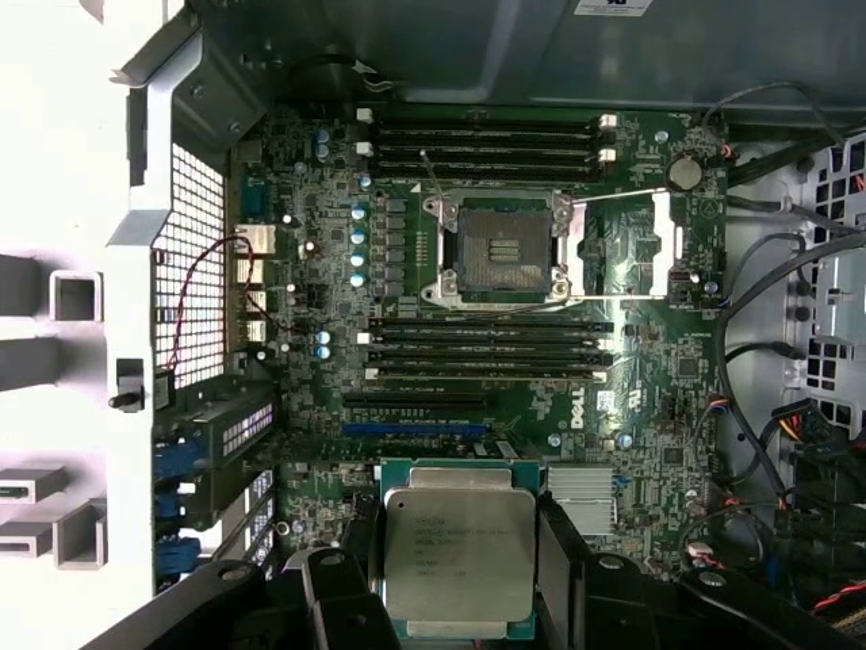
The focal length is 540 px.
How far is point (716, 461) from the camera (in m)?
0.35
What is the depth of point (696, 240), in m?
0.34
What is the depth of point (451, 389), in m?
0.34
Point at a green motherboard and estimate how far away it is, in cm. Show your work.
Location: (485, 283)
Edge pixels: (243, 323), (711, 341)
Span in pixels = √((711 - 243)² + (341 - 323)²) = 468 px
True span ≈ 29.8 cm
Depth = focal length × true span / span in pixels = 540 × 29.8 / 468 = 34.4 cm
